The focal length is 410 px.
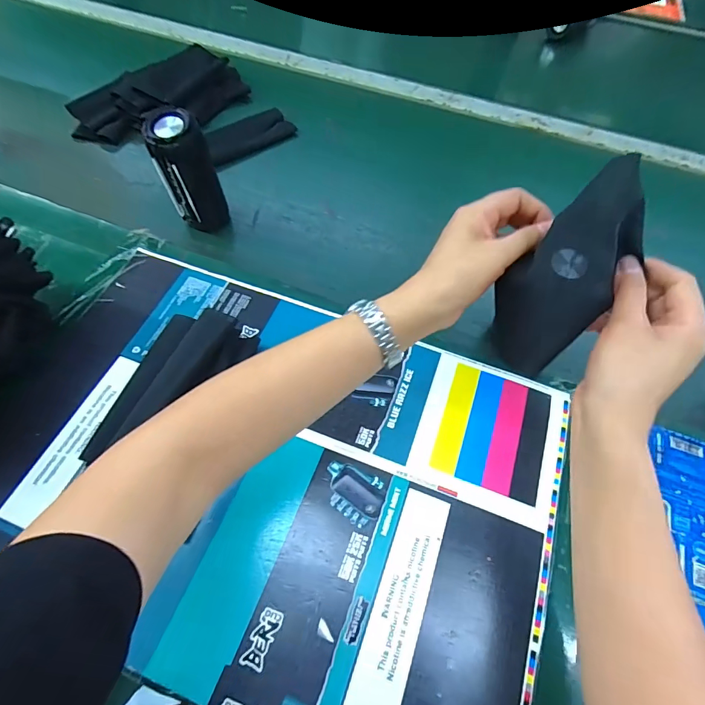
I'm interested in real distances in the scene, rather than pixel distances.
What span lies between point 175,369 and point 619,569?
38.5 cm

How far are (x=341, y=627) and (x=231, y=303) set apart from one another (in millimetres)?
354

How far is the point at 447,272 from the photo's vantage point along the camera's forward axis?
0.991ft

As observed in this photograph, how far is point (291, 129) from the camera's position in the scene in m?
0.67

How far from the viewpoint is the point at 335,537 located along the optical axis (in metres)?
0.37

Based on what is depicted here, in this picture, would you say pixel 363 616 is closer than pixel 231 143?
Yes

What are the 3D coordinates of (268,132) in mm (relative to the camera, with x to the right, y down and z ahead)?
(-133, -351, 652)

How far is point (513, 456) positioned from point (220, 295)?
0.38 metres

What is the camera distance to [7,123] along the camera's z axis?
67.5 centimetres

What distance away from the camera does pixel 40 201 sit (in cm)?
55.3

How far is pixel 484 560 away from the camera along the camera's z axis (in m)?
0.37

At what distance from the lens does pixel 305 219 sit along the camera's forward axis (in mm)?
576

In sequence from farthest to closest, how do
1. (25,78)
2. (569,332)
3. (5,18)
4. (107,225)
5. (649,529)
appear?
1. (5,18)
2. (25,78)
3. (107,225)
4. (569,332)
5. (649,529)

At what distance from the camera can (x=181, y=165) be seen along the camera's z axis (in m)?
0.47

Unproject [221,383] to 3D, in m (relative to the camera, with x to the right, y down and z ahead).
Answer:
(-0.092, 0.022, 0.287)

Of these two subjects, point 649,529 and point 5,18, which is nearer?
point 649,529

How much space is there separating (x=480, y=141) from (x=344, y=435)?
1.846 feet

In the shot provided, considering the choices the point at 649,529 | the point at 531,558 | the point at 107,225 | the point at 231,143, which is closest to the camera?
the point at 649,529

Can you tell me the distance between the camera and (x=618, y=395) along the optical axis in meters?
0.27

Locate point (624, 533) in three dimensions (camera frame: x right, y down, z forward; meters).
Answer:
(0.173, 0.115, 0.260)

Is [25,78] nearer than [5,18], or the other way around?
[25,78]

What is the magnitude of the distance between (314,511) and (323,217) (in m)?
0.39

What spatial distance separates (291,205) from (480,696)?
1.912 ft
